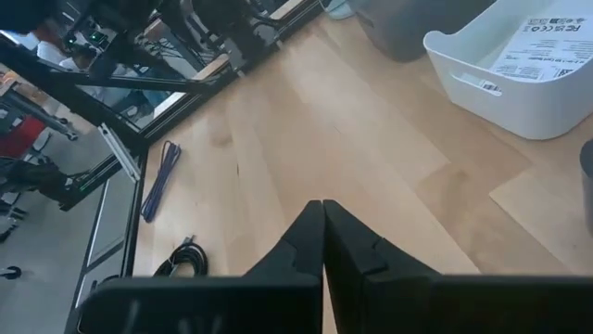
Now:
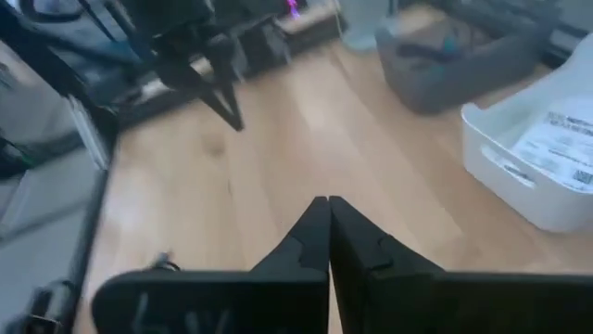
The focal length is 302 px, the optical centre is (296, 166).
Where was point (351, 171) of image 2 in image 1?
[342, 130]
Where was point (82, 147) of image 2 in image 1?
[121, 166]
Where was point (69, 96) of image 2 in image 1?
[102, 125]
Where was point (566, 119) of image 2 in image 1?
[549, 21]
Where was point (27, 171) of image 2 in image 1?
[85, 197]
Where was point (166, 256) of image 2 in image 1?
[189, 240]
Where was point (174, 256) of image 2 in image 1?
[197, 239]
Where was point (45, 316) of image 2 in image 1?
hidden
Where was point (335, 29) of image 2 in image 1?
[318, 5]
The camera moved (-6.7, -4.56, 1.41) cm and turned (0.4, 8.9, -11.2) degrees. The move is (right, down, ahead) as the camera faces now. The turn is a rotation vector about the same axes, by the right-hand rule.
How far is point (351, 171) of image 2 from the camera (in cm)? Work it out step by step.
In image 1: (342, 130)
Lens distortion: small
Corrected for the turn = (342, 130) rotated by (-0.4, -8.9, 11.2) degrees = (301, 138)
Shift in x = 301 - 351 = -50 px
Pixels from centre = 301 - 296 = 5 px
Depth = (focal length × move right - pixels from centre × move ahead) / shift = (302 × (-6.7) - 5 × 1.41) / (-50) = (-2023.4 - 7.05) / (-50) = -2030.45 / (-50) = 40.6 cm
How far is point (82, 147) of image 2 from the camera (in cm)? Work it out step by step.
In image 1: (121, 166)
Lens distortion: small
Corrected for the turn = (121, 166) rotated by (-0.4, -8.9, 11.2) degrees = (56, 125)
Shift in x = 56 - 82 = -26 px
Pixels from centre = 56 - 296 = -240 px
Depth = (focal length × move right - pixels from centre × move ahead) / shift = (302 × (-6.7) - (-240) × 1.41) / (-26) = (-2023.4 - (-338.4)) / (-26) = -1685 / (-26) = 64.8 cm
